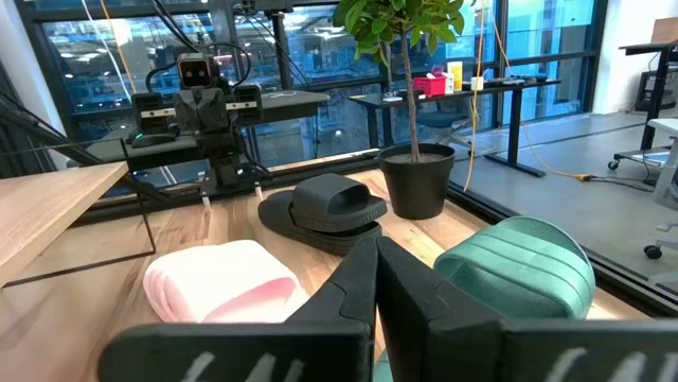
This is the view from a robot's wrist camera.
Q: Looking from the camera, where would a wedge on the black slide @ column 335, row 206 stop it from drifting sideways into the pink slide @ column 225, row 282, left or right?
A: left
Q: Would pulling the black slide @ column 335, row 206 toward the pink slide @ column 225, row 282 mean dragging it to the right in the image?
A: no
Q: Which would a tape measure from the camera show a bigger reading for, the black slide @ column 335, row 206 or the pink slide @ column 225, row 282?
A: the black slide
